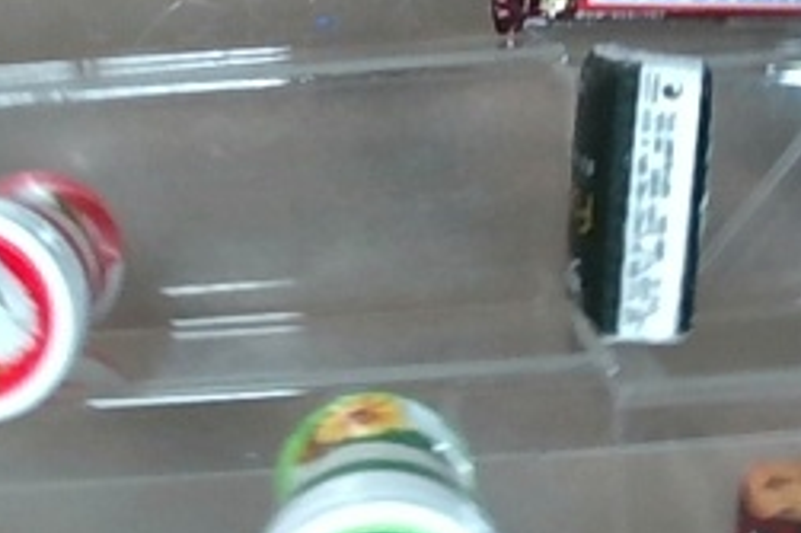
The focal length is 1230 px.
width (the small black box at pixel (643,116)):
3.5 cm
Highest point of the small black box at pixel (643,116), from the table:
14.2 cm
